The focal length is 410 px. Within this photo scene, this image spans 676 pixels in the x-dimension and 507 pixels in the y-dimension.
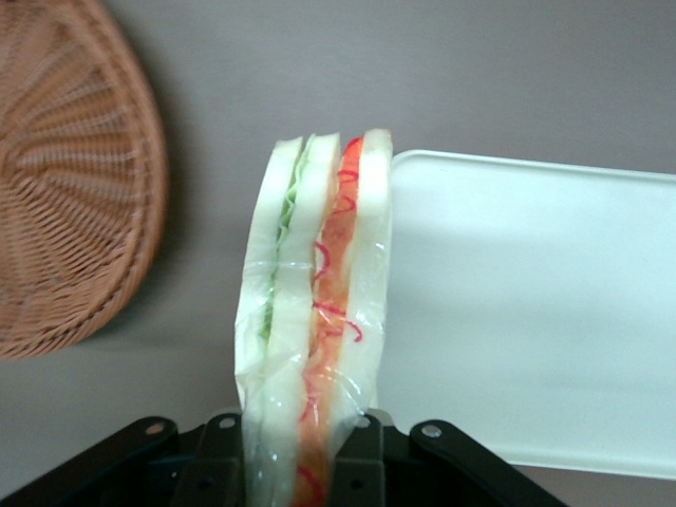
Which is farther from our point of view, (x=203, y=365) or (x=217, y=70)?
(x=203, y=365)

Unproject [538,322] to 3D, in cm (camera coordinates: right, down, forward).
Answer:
(16.5, 5.3, 34.2)

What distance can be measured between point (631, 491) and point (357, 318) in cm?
42.0

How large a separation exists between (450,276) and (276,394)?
24.6 centimetres

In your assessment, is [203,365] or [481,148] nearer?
[481,148]

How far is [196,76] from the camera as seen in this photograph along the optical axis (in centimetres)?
30.3

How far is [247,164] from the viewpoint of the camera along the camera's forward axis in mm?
318

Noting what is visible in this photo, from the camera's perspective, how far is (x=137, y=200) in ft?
0.903

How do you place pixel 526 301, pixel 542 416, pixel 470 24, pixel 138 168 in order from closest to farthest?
pixel 138 168, pixel 470 24, pixel 526 301, pixel 542 416

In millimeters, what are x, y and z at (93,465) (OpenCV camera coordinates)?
(-60, 50, 99)

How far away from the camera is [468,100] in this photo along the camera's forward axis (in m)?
0.303

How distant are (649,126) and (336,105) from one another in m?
0.233

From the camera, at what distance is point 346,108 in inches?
12.08

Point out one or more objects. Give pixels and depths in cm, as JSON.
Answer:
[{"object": "sandwich", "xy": [317, 317], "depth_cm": 12.4}, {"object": "basket", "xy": [73, 179], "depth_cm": 30.9}]

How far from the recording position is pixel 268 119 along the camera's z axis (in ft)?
1.017

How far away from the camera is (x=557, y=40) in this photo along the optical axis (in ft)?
0.955

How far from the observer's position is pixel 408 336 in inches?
13.73

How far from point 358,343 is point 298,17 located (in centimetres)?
26.4
